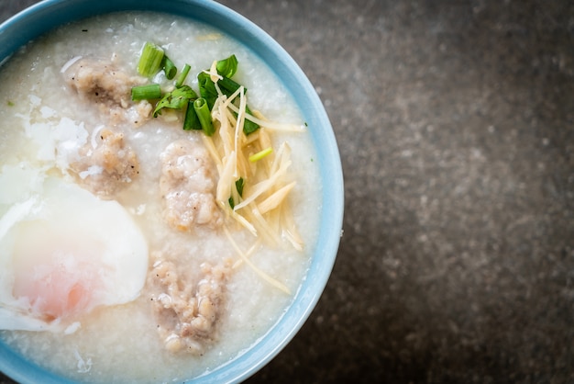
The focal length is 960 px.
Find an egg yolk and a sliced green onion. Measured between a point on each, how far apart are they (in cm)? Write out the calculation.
Egg yolk: at (54, 291), depth ≈ 39.7 cm
Sliced green onion: at (175, 99), depth ≈ 38.7 cm
Offset across the image ≈ 9.4 cm
Depth offset = 39.7 − 38.7 = 1.0 cm
Straight-line distance = √(offset across the image² + depth offset²) = √(9.4² + 1.0²) = 9.5 cm
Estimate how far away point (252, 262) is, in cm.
39.6
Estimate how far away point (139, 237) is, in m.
0.395
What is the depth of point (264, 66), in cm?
39.9
